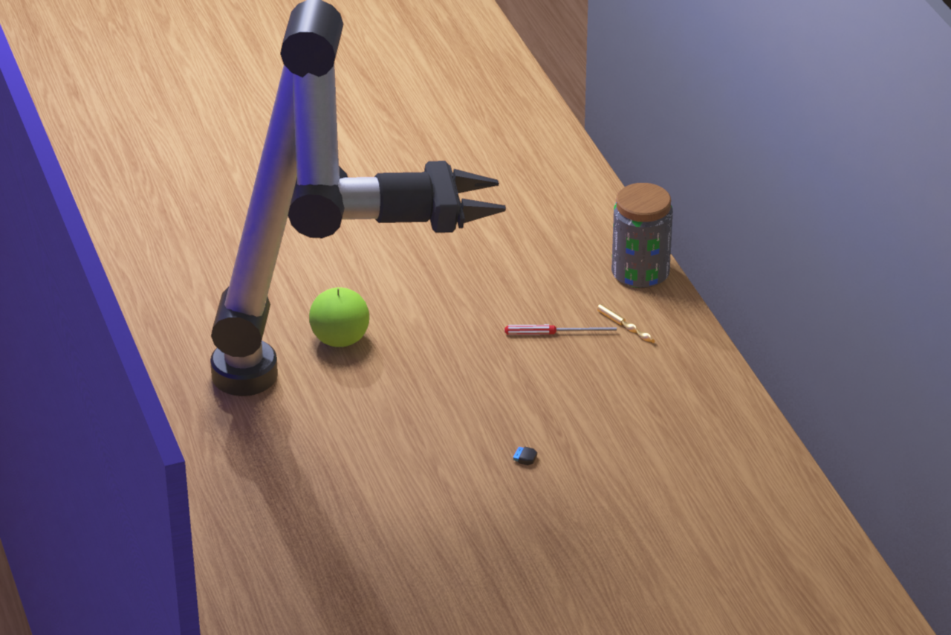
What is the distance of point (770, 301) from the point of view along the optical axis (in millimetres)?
4302

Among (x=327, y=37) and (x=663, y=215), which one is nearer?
(x=327, y=37)

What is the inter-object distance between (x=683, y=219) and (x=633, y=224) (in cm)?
91.2

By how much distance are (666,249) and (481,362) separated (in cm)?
30.8

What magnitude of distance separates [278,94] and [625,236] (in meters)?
0.61

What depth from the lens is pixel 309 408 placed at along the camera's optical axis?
11.674 feet

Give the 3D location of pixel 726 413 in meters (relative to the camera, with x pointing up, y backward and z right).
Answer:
(-0.123, -3.550, 0.322)

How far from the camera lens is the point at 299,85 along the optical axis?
3.27 meters

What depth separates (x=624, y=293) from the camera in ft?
12.30

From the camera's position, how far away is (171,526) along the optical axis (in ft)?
8.72

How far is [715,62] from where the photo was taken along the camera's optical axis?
430.4cm

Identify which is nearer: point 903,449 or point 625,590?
point 625,590

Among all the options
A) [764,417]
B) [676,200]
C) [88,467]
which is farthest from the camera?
[676,200]

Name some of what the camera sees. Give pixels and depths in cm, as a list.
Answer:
- jar (642, 235): 369.5 cm
- screwdriver (545, 329): 367.0 cm

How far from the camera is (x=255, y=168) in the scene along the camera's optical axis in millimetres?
3982

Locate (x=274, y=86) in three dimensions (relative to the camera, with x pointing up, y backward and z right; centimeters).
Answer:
(34.7, -415.0, -30.2)

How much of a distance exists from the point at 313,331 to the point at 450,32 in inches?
31.48

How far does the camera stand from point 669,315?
3.71 metres
